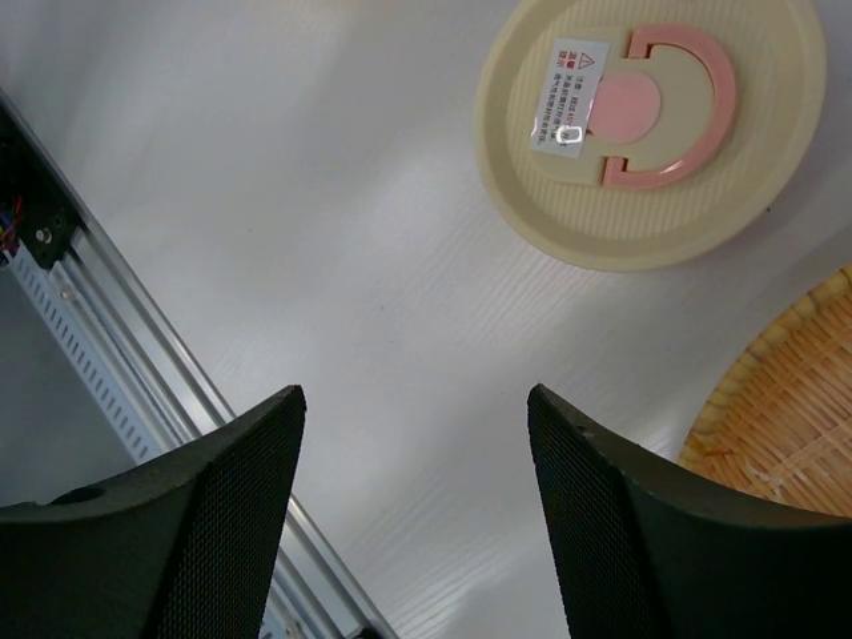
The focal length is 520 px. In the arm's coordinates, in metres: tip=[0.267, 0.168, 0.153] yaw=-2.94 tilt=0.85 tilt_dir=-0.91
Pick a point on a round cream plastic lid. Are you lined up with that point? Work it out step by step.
Round cream plastic lid: at (590, 209)
Going straight down, the gripper lands at: (536, 332)
Gap right in the image ≈ 0.034 m
Gap up in the image ≈ 0.057 m
Image right, in the arm's axes = (cos(yaw), sin(yaw)) = (cos(-2.94), sin(-2.94)) = (-0.980, -0.200)
Image up, in the arm's axes = (-sin(yaw), cos(yaw)) = (0.200, -0.980)
Move = gap right × image right + gap up × image up = 0.034 × (-0.980, -0.200) + 0.057 × (0.200, -0.980) = (-0.022, -0.063) m
New position = tip + move = (0.267, 0.168) + (-0.022, -0.063) = (0.245, 0.105) m
Distance to move = √((-0.022)² + (-0.063)²) = 0.067 m
Lined up (within 0.02 m)? 0.067 ≥ 0.02, so no
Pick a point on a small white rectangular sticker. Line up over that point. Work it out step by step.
Small white rectangular sticker: at (578, 60)
Going straight down, the gripper lands at: (536, 332)
Gap right in the image ≈ 0.029 m
Gap up in the image ≈ 0.110 m
Image right, in the arm's axes = (cos(yaw), sin(yaw)) = (cos(-2.94), sin(-2.94)) = (-0.980, -0.200)
Image up, in the arm's axes = (-sin(yaw), cos(yaw)) = (0.200, -0.980)
Move = gap right × image right + gap up × image up = 0.029 × (-0.980, -0.200) + 0.110 × (0.200, -0.980) = (-0.006, -0.114) m
New position = tip + move = (0.267, 0.168) + (-0.006, -0.114) = (0.261, 0.054) m
Distance to move = √((-0.006)² + (-0.114)²) = 0.114 m
Already lined up (within 0.02 m)? 0.114 ≥ 0.02, so no
